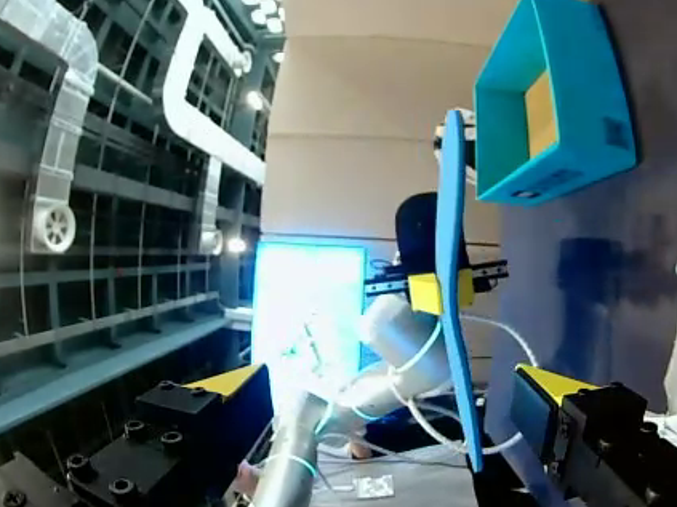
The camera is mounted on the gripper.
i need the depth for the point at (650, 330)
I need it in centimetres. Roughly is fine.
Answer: 28 centimetres
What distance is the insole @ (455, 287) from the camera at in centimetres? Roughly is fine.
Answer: 19 centimetres
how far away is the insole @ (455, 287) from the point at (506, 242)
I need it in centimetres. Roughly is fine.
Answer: 76 centimetres
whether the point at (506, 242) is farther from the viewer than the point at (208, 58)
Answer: no
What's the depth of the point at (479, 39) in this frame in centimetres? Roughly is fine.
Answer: 192 centimetres
